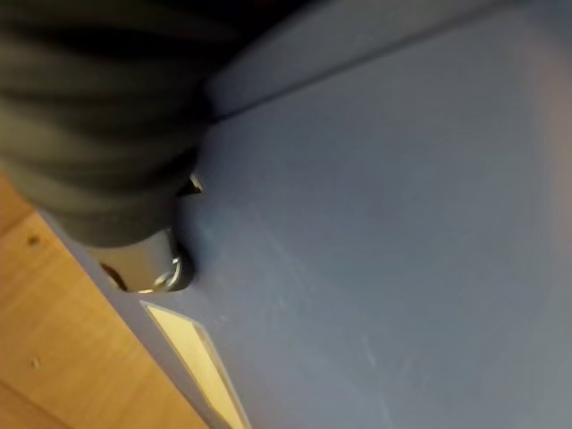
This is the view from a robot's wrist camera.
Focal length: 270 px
> Quick one: the point at [336, 394] or the point at [115, 69], which is farther out from the camera?
Options: the point at [115, 69] | the point at [336, 394]
the point at [336, 394]
> If I'm looking through this camera, how far away is the point at [354, 281]?
Options: 0.063 m | 0.090 m | 0.127 m | 0.181 m
0.090 m
> Distance of the point at [192, 324] from the lens?
Options: 0.182 m | 0.385 m | 1.722 m | 0.815 m
0.182 m
> What's the camera depth reading for the point at [391, 158]?
Options: 0.115 m | 0.063 m
0.063 m
> Can you tell how far the point at [393, 330] is from the camera?
Options: 0.092 m | 0.150 m
0.092 m
> how far apart the point at [115, 69] and the point at [393, 330]
Options: 0.189 m | 0.105 m
0.105 m
> How much is the distance from the point at [521, 120] to the point at [354, 281]?
Options: 0.059 m | 0.264 m | 0.125 m
0.059 m
> Depth estimate for the point at [521, 120], please.
Options: 0.094 m | 0.048 m
0.048 m
